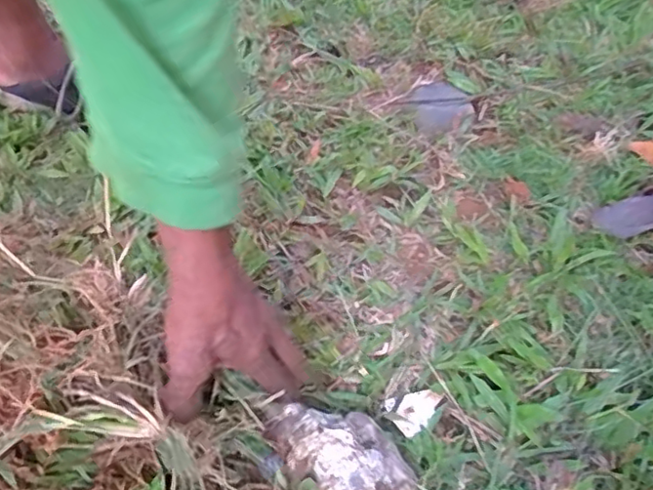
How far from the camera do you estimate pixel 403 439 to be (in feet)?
1.630

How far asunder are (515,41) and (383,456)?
20.45 inches

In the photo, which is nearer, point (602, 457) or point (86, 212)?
point (602, 457)

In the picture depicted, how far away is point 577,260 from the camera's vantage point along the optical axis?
1.884 feet

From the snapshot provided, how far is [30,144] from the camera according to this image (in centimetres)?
65.3

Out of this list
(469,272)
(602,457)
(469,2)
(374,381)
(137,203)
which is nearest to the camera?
(137,203)

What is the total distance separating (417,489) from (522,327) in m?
0.172

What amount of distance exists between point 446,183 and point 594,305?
0.188 m

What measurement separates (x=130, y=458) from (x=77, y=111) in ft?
1.303

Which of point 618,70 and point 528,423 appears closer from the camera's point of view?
point 528,423

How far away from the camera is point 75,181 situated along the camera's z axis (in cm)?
63.2

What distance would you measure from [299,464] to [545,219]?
0.340m

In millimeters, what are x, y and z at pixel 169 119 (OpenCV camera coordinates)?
(-78, -62, 304)

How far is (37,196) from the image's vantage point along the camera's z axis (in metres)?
0.619

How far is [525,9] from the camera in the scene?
2.549ft

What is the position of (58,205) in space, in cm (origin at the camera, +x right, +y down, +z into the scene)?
(-26.9, -4.0, 61.6)

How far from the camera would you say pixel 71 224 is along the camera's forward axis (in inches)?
23.86

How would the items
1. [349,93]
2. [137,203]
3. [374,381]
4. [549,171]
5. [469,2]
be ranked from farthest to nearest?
[469,2] > [349,93] > [549,171] > [374,381] > [137,203]

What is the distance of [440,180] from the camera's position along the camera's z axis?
64.7 centimetres

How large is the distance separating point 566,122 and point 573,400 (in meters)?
0.317

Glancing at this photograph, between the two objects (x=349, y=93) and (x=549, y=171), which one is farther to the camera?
(x=349, y=93)

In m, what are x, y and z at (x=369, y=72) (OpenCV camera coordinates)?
(0.050, -0.202, 0.723)

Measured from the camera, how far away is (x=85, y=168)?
2.107ft
